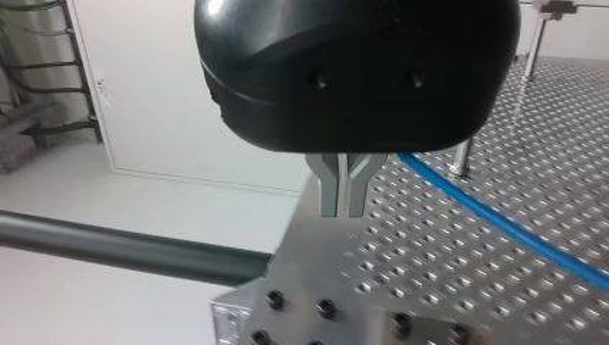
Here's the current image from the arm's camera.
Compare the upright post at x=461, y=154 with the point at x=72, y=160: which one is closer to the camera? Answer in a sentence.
From the camera's viewpoint, the closer of the upright post at x=461, y=154 and the point at x=72, y=160 is the upright post at x=461, y=154.
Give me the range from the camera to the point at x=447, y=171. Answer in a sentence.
In this image, the depth of the point at x=447, y=171 is roughly 40.2 cm.
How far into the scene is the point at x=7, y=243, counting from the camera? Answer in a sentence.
From where the picture was taken, the point at x=7, y=243 is about 36.2 cm away.
